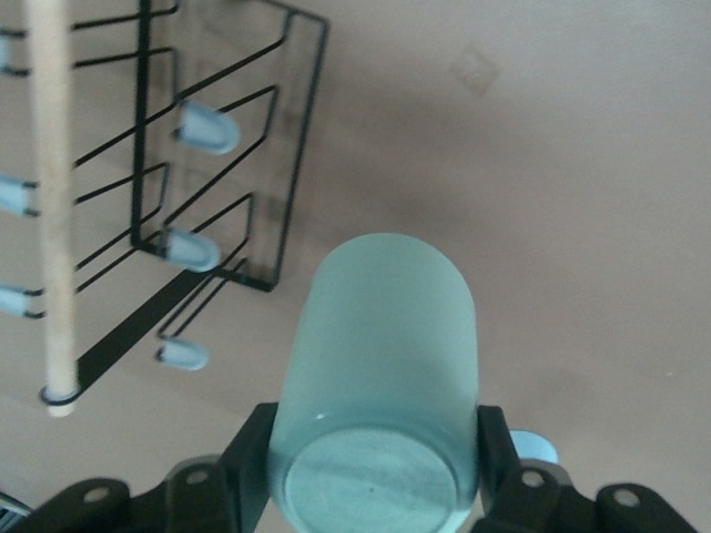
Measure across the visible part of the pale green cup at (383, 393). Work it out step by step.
Actual size ≈ 5.6 cm
Edges: (282, 393), (477, 393)
Apparent size = 477 - 282 = 195 px
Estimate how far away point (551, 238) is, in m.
0.388
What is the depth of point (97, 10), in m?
0.358
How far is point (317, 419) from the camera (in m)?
0.123
